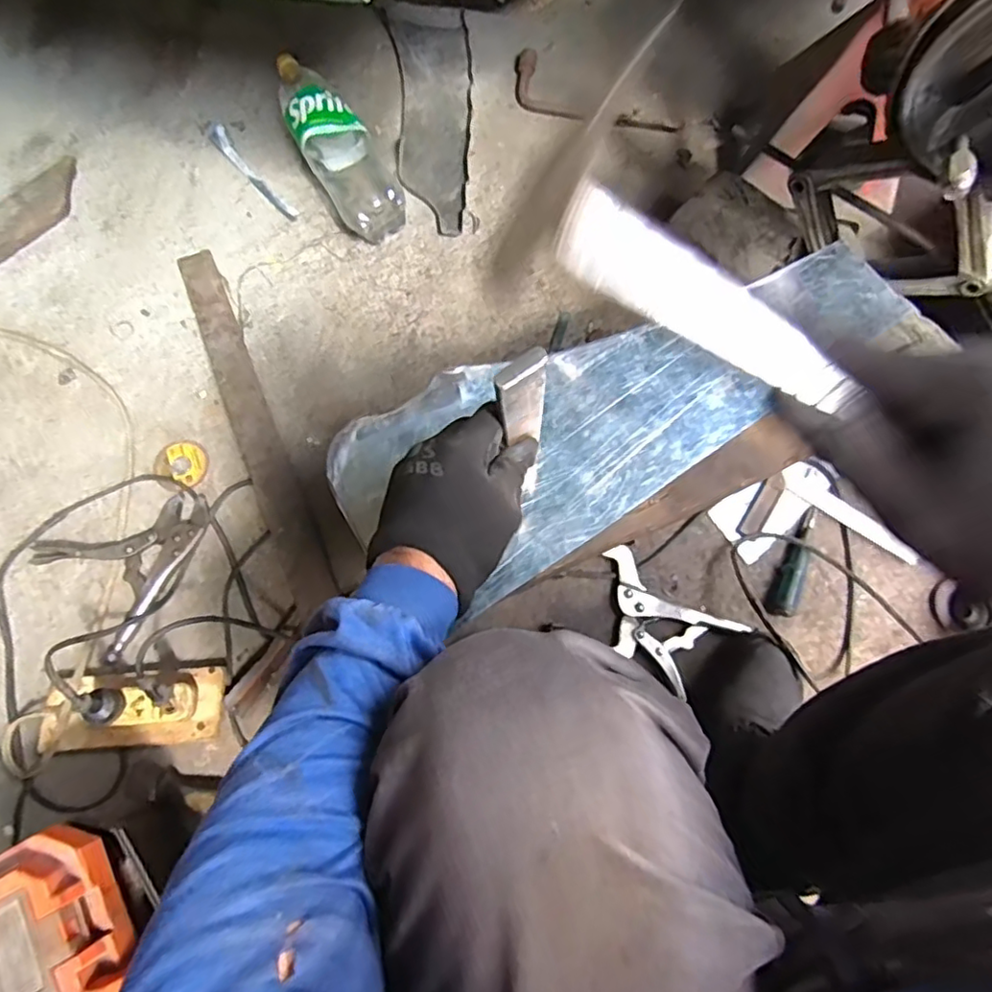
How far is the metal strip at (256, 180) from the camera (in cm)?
92.6
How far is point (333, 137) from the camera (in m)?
0.859
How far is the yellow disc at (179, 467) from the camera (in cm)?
80.8
